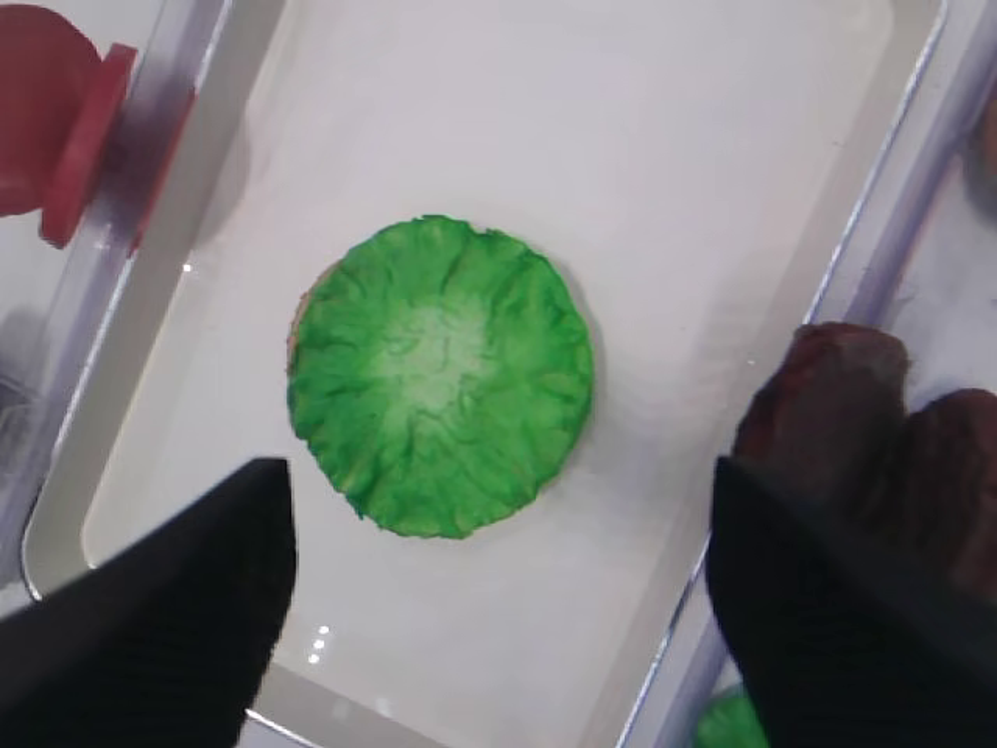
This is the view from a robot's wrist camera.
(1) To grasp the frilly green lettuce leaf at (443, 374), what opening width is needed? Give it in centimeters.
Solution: The width across the frilly green lettuce leaf at (443, 374) works out to 11.9 cm.
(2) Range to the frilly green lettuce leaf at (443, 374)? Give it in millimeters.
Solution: The frilly green lettuce leaf at (443, 374) has a depth from the camera of 293 mm.
